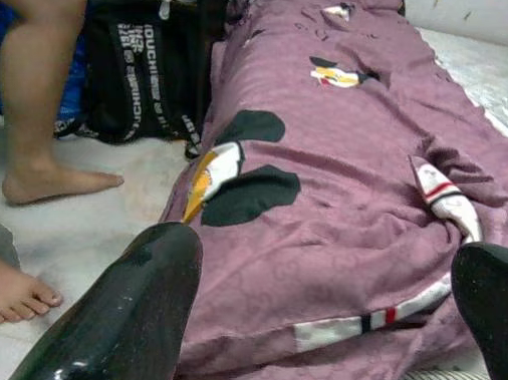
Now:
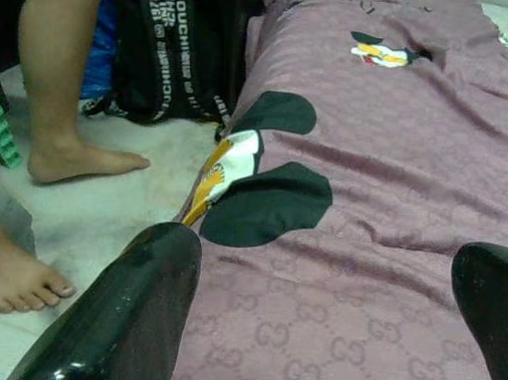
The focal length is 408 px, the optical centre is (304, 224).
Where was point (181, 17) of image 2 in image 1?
[149, 43]
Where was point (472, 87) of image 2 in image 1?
[412, 102]
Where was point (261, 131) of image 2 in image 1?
[241, 142]
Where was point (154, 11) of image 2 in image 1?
[123, 38]
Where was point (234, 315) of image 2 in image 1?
[244, 263]
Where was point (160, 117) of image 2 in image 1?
[130, 137]
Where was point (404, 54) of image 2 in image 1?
[355, 76]
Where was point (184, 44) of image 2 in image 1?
[152, 68]
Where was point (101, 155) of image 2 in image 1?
[76, 175]
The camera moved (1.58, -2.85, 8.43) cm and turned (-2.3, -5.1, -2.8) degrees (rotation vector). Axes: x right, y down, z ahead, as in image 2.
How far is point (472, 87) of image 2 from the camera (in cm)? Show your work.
Same point in image 1: (412, 102)
Lens distortion: small
Corrected for the turn = (412, 102) rotated by (2.3, 5.1, 2.8) degrees = (460, 87)
Disparity in x = 460 - 472 = -12 px
Pixels from centre = 460 - 304 = 156 px
Depth = (focal length * move right - pixels from centre * move ahead) / disparity = (408 * 1.58 - 156 * 8.43) / (-12) = (644.64 - 1315.08) / (-12) = -670.44 / (-12) = 55.9 cm
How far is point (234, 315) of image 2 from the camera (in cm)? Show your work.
Same point in image 1: (244, 263)
Lens distortion: small
Corrected for the turn = (244, 263) rotated by (2.3, 5.1, 2.8) degrees = (279, 244)
Disparity in y = 244 - 315 = -71 px
Pixels from centre = 244 - 224 = 20 px
Depth = (focal length * move down - pixels from centre * move ahead) / disparity = (408 * (-2.85) - 20 * 8.43) / (-71) = (-1162.8 - 168.6) / (-71) = -1331.4 / (-71) = 18.8 cm
